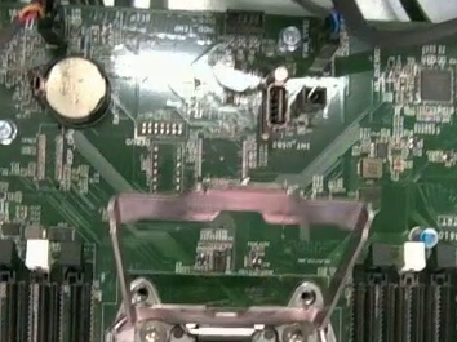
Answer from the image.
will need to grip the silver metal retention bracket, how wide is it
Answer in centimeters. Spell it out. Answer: Five centimetres.
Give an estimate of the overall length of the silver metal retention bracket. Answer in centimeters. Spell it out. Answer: Eight centimetres.
